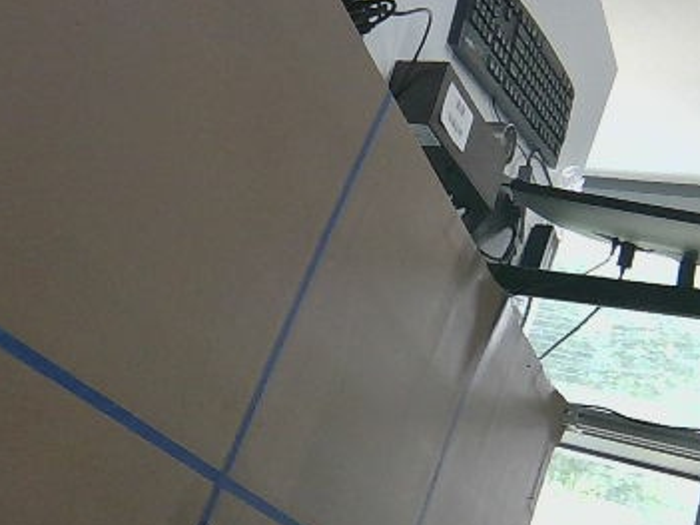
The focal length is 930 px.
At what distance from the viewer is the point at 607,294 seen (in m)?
1.28

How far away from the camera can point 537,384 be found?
135.6cm

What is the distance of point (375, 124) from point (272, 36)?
0.18 m

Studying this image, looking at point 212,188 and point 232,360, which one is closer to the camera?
point 212,188

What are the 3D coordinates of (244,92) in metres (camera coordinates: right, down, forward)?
(-0.080, -0.128, 0.706)

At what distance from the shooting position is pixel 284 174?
2.509 feet

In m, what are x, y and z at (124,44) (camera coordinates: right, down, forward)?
(-0.145, -0.140, 0.599)

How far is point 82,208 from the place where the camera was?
0.59 metres

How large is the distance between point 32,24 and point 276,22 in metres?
0.23

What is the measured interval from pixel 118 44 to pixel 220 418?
0.30 m

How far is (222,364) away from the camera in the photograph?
0.73 m

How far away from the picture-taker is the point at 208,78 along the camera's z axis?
0.67 m

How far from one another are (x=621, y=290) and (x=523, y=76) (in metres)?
0.34

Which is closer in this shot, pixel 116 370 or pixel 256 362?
pixel 116 370

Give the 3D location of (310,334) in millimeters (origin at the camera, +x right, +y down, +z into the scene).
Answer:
(-36, 65, 830)

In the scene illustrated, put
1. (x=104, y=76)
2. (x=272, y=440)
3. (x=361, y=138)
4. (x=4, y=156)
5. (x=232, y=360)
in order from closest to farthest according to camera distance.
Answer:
1. (x=4, y=156)
2. (x=104, y=76)
3. (x=232, y=360)
4. (x=272, y=440)
5. (x=361, y=138)

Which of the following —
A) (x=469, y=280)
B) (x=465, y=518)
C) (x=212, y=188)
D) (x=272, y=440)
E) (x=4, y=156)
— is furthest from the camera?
(x=465, y=518)

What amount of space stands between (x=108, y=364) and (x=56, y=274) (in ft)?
0.27

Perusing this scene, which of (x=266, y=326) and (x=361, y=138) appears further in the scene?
(x=361, y=138)

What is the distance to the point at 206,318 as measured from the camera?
705mm

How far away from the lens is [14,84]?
0.53m

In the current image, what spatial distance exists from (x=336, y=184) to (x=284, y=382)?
18.2 centimetres

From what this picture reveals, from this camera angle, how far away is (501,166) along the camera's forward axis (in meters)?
1.24
